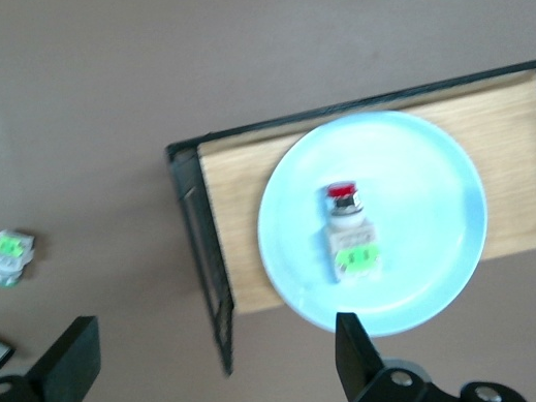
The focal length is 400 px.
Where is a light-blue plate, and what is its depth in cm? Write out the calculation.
Location: (421, 193)
Opposite edges: (258, 223), (486, 223)
Apparent span = 486 - 258 = 228 px
True span ~ 18.7 cm
Depth = focal length * true span / apparent span = 400 * 18.7 / 228 = 32.8 cm
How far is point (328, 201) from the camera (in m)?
0.316
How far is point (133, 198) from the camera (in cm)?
49.6
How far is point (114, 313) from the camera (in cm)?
51.3
